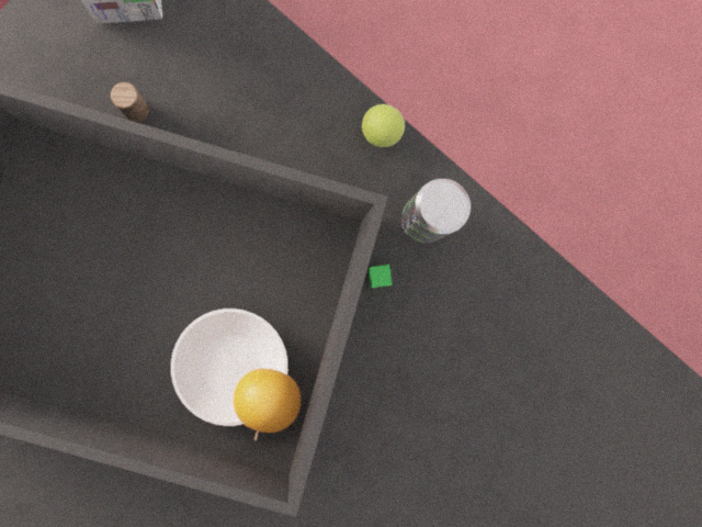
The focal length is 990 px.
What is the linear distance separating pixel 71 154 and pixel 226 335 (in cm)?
25.4

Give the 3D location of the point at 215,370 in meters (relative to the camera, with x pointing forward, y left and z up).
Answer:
(1.046, 0.144, -0.113)

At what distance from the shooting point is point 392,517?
3.465ft

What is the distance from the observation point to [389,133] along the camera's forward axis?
3.395 ft

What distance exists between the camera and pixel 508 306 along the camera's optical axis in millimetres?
1075

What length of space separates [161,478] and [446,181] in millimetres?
380

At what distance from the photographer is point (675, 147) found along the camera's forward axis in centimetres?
178.6

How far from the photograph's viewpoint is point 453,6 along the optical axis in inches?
69.91

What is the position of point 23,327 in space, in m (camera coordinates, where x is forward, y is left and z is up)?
(1.041, 0.345, -0.068)

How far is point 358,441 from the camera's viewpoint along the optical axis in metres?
1.058

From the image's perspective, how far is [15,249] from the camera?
1.044 metres

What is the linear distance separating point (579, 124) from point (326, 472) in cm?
97.0

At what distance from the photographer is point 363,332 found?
3.492 ft

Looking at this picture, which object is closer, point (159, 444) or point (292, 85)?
point (159, 444)

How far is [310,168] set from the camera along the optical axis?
3.510 feet

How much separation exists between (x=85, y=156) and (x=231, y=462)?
1.180 ft

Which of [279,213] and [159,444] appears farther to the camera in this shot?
[279,213]

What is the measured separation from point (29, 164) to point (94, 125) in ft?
0.558

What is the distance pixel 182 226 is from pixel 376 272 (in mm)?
213

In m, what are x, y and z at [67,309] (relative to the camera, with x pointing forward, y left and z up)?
(1.044, 0.300, -0.048)
